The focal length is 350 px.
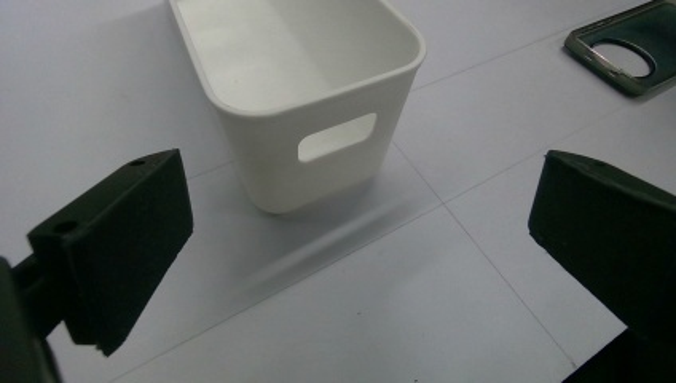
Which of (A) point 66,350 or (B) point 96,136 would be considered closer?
(A) point 66,350

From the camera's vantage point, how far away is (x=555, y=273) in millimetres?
199

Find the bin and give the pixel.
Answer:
[305,96]

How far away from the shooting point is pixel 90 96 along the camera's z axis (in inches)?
10.05

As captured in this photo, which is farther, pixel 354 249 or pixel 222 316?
pixel 354 249

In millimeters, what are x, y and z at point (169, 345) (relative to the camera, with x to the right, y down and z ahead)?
(-83, 76, 169)

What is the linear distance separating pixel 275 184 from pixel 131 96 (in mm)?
163

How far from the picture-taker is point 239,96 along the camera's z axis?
10.18 inches

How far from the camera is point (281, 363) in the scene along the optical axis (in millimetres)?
168

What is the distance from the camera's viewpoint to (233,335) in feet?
0.568

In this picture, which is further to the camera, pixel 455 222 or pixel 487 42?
pixel 487 42

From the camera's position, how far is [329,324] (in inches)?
7.02

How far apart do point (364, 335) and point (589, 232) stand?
0.425ft

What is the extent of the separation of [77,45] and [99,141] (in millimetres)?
113

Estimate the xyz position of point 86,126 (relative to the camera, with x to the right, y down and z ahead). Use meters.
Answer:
(-0.176, -0.045, 0.240)

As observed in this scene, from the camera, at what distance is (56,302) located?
5.7cm

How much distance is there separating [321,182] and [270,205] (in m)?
0.031

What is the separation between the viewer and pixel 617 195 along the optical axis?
64mm
